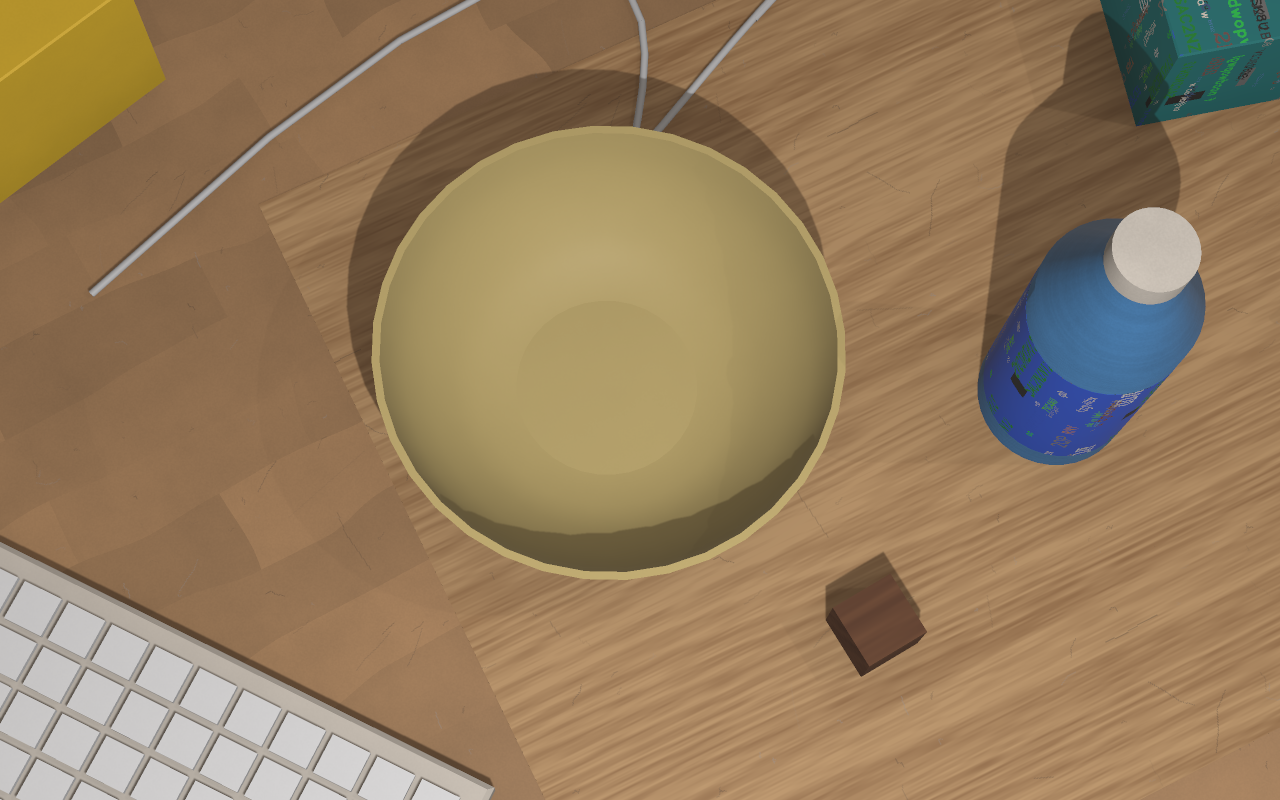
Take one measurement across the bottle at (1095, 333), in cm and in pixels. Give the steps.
True span ~ 5.9 cm
Endpoints: (1032, 279), (1157, 386)
Span in the image = sqrt((1157 - 1032)**2 + (386 - 279)**2) = 165 px
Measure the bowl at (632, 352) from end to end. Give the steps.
True span ~ 17.8 cm
Endpoints: (372, 352), (844, 352)
Span in the image = 844 - 372 = 472 px
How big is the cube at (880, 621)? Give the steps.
True span ~ 3.0 cm
Endpoints: (842, 645), (908, 604)
Span in the image = sqrt((908 - 842)**2 + (645 - 604)**2) = 78 px
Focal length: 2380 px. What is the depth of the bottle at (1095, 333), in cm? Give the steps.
Depth = focal length * true span / span in the image = 2380 * 5.9 / 165 = 85.1 cm
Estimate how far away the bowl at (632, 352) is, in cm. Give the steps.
Depth = focal length * true span / span in the image = 2380 * 17.8 / 472 = 89.8 cm
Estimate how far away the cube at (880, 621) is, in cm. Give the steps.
Depth = focal length * true span / span in the image = 2380 * 3.0 / 78 = 91.5 cm
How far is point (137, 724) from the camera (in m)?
0.897
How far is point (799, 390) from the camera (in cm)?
92.6
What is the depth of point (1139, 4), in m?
0.957
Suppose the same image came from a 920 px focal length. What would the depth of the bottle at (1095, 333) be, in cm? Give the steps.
Depth = focal length * true span / span in the image = 920 * 5.9 / 165 = 32.9 cm
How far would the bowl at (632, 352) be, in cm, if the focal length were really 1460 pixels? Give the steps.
Depth = focal length * true span / span in the image = 1460 * 17.8 / 472 = 55.1 cm
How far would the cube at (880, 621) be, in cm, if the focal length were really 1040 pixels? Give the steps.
Depth = focal length * true span / span in the image = 1040 * 3.0 / 78 = 40.0 cm
